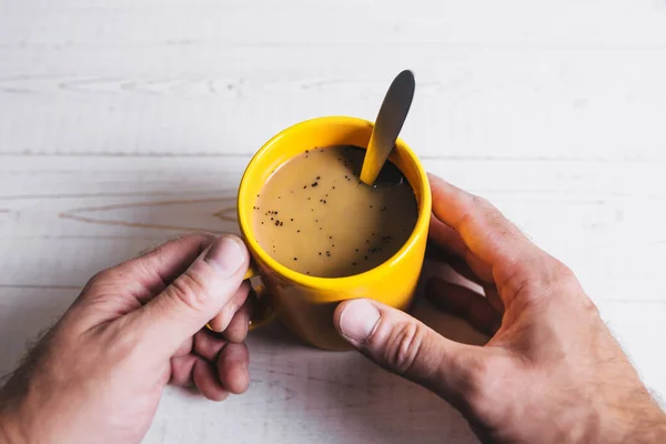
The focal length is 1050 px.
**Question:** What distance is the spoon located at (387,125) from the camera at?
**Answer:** about 44.1 cm

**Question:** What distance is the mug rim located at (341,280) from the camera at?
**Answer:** about 41.8 cm

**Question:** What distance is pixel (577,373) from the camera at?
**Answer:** about 44.2 cm

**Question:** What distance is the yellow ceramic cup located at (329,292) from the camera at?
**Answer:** about 42.3 cm

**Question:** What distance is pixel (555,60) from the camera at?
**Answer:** about 57.1 cm

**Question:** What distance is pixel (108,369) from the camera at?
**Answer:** about 44.1 cm

